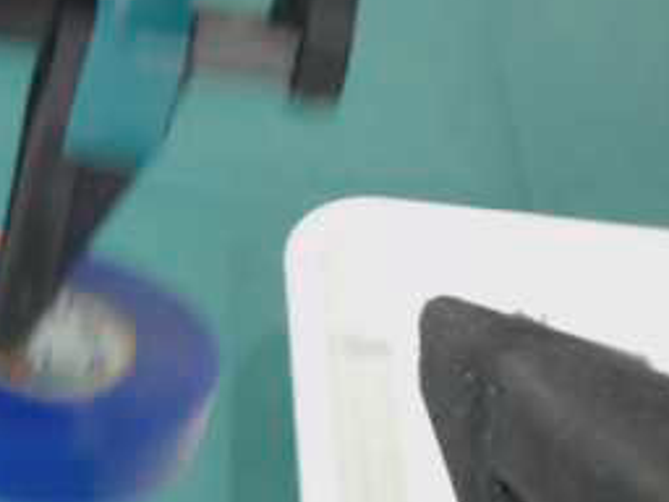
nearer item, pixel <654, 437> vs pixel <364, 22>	Pixel <654, 437>
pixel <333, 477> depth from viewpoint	435 millimetres
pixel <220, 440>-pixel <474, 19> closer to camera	Pixel <220, 440>
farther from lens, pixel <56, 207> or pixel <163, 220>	Pixel <163, 220>
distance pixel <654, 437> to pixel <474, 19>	603 millimetres
